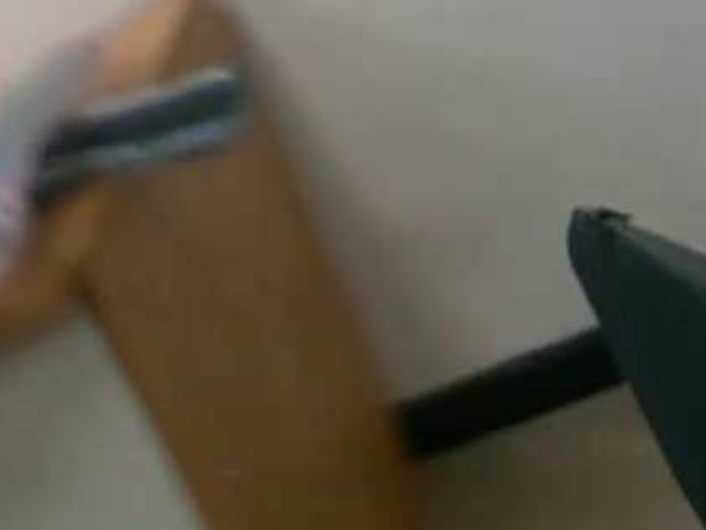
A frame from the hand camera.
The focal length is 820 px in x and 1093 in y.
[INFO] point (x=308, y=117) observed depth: 72.3cm.
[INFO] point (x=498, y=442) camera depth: 84.3cm.
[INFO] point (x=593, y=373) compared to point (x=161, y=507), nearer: Point (x=161, y=507).
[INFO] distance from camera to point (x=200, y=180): 54.8cm.
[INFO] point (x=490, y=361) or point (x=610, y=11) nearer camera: Point (x=610, y=11).
